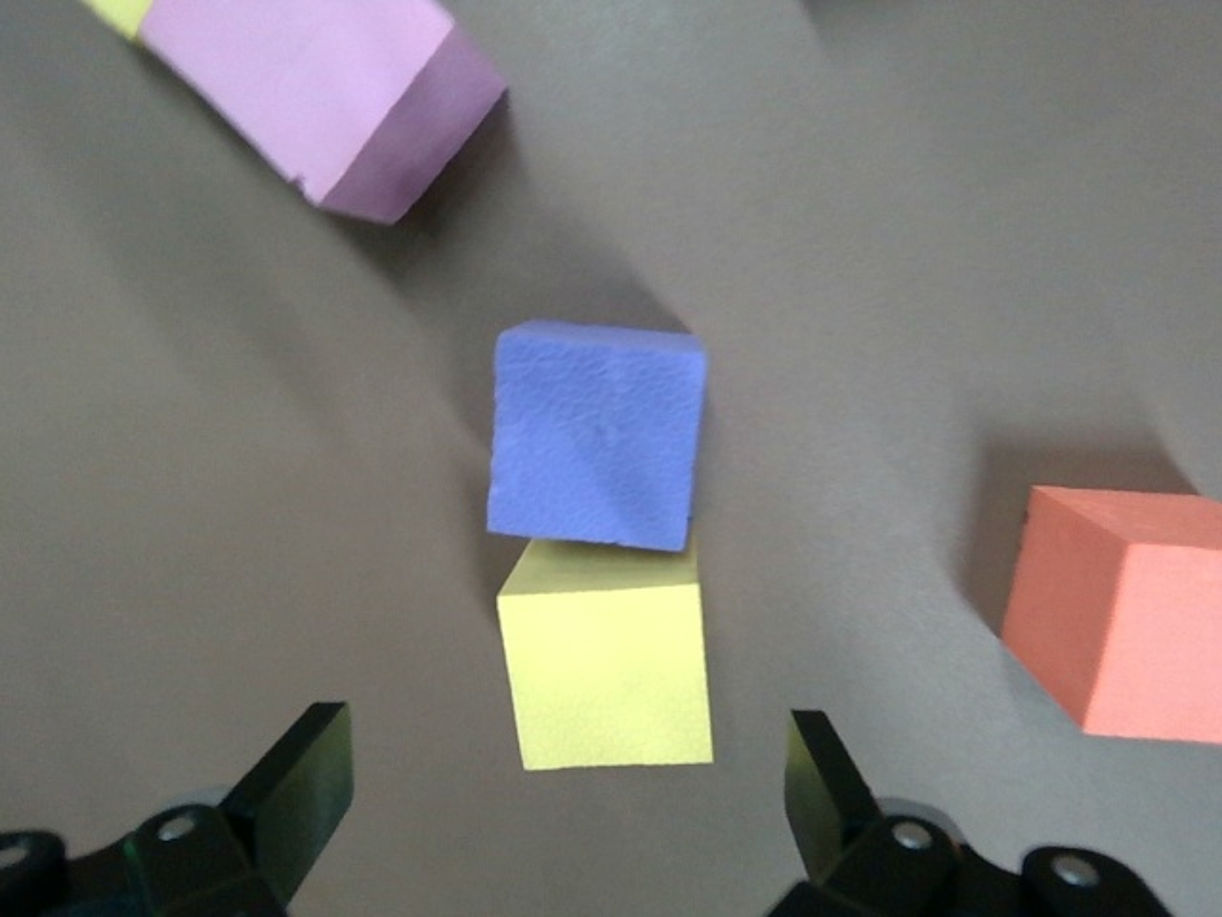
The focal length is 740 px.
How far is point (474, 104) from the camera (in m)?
0.23
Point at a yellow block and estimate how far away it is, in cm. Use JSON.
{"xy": [600, 621], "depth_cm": 21.9}
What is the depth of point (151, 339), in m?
0.27
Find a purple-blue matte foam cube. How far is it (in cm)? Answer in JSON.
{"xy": [596, 434], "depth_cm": 20.9}
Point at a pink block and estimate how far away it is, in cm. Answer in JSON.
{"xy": [1114, 619], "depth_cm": 21.4}
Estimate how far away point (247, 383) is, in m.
0.27
